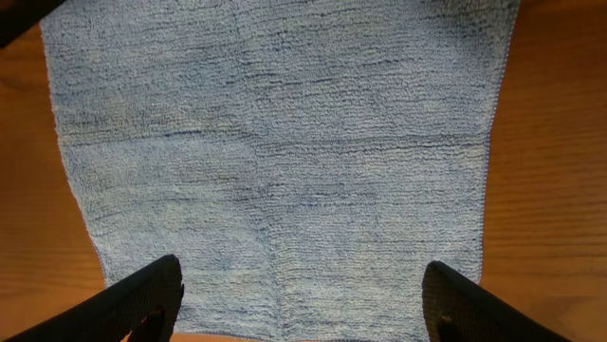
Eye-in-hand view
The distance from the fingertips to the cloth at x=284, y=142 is 12.2cm.
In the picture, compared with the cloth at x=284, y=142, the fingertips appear lower.
